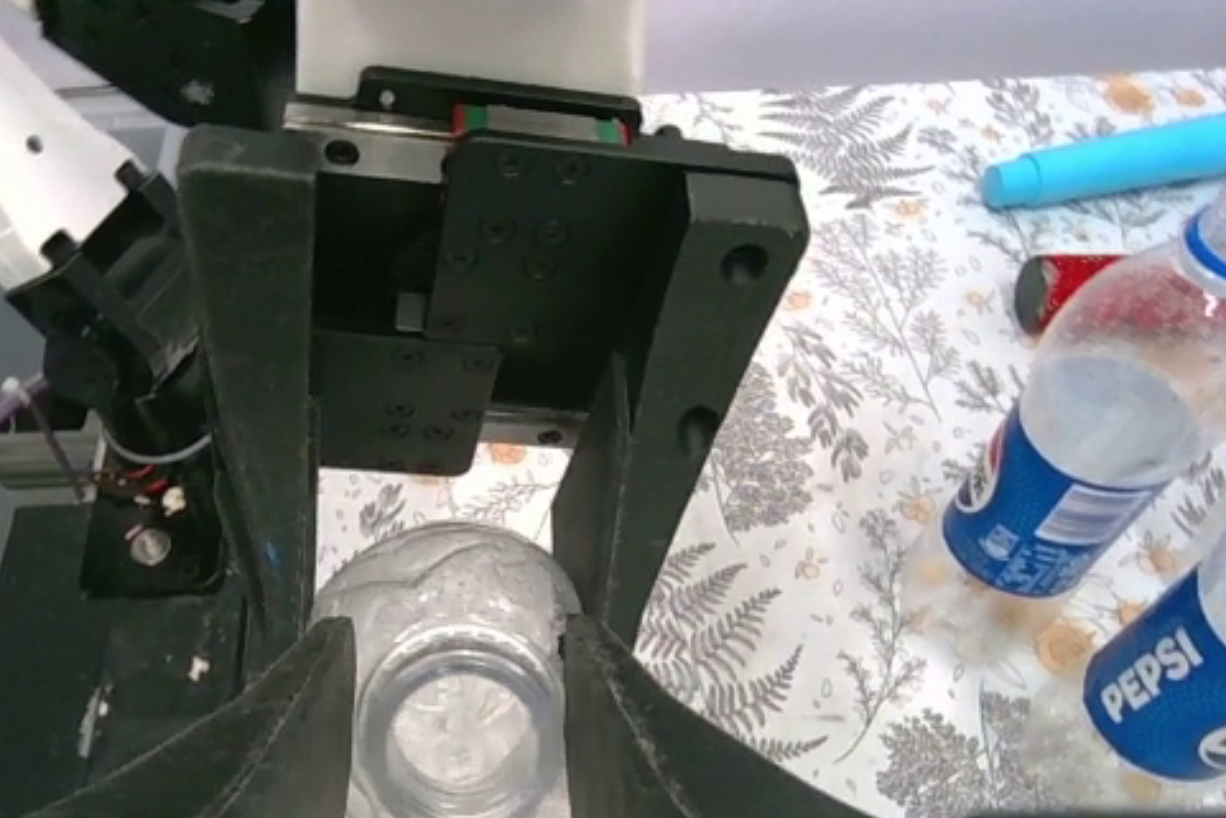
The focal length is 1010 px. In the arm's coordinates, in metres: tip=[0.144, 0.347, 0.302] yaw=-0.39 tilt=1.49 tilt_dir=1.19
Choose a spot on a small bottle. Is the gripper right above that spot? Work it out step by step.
Small bottle: pixel (1158, 360)
Spot straight below the gripper: (465, 686)
Gap right in the image ~ 0.198 m
Gap up in the image ~ 0.133 m
Image right, in the arm's axes = (cos(yaw), sin(yaw)) = (cos(-0.39), sin(-0.39)) = (0.925, -0.380)
Image up, in the arm's axes = (-sin(yaw), cos(yaw)) = (0.380, 0.925)
Move = gap right * image right + gap up * image up = 0.198 * (0.925, -0.380) + 0.133 * (0.380, 0.925) = (0.234, 0.048) m
Target = tip + move = (0.144, 0.347) + (0.234, 0.048) = (0.378, 0.395) m
Distance to move = sqrt(0.234**2 + 0.048**2) = 0.239 m
Lined up (within 0.02 m)? 0.239 >= 0.02, so no
